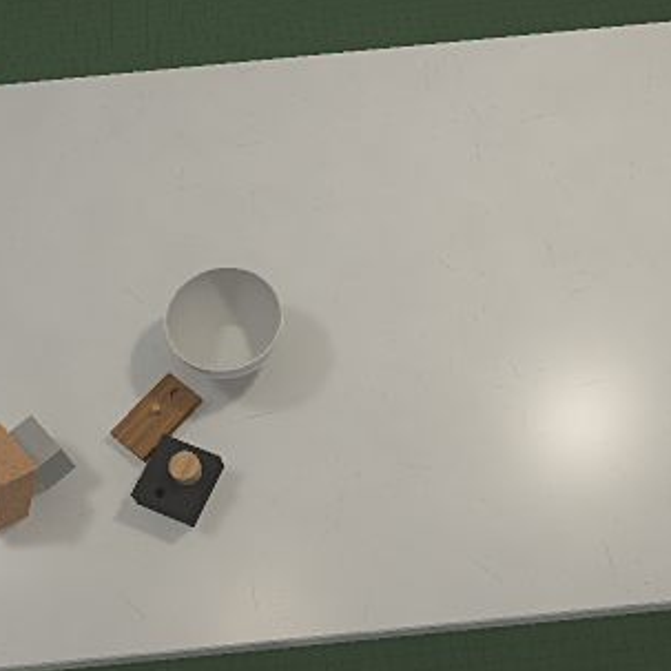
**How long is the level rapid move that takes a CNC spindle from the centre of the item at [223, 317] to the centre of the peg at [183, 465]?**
About 14.3 cm

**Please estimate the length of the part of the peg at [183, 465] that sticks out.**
About 1.5 cm

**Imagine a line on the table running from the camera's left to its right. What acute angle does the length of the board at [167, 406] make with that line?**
About 50°

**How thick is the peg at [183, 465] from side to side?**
About 2.7 cm

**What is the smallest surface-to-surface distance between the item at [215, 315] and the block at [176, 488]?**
About 6.4 cm

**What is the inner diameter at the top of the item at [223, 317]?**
About 10.7 cm

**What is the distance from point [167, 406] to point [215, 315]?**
About 10.5 cm

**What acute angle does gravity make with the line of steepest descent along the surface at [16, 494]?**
About 0°

